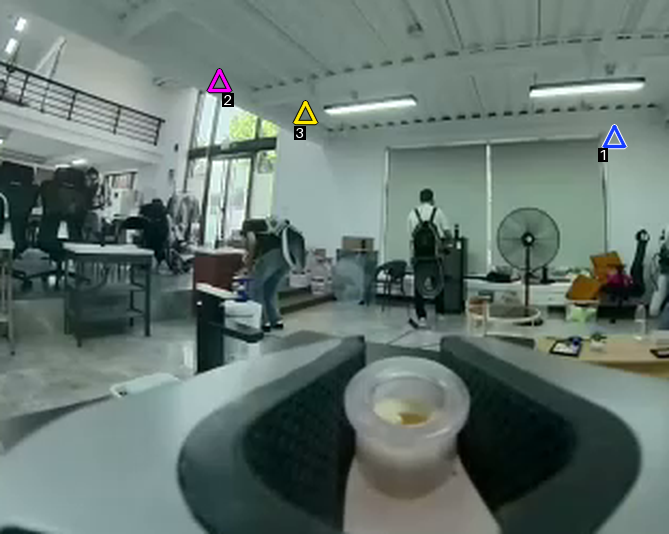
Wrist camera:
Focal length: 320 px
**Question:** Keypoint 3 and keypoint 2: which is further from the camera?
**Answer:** keypoint 3

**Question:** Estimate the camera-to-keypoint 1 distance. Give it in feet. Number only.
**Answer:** 11.4

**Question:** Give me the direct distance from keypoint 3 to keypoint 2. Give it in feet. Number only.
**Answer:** 5.5

